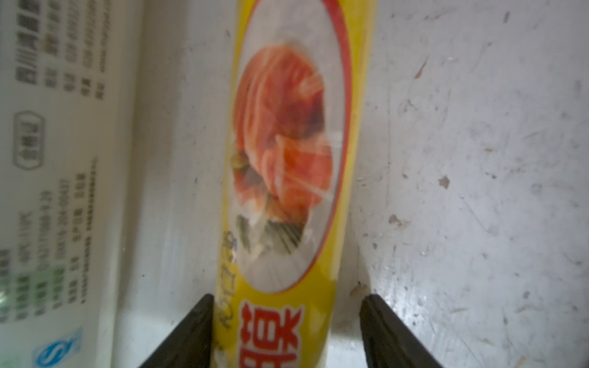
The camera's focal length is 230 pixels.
**nearer the camera? point 181,0 or the point at 47,152**
The point at 47,152

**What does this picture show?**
A long yellow package with a food picture on it lies between two dark gripper fingers on a worn, speckled pale surface, beside a white item printed with Chinese text.

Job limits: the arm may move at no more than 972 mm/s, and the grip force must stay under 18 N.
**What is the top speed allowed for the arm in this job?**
972 mm/s

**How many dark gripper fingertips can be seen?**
Two

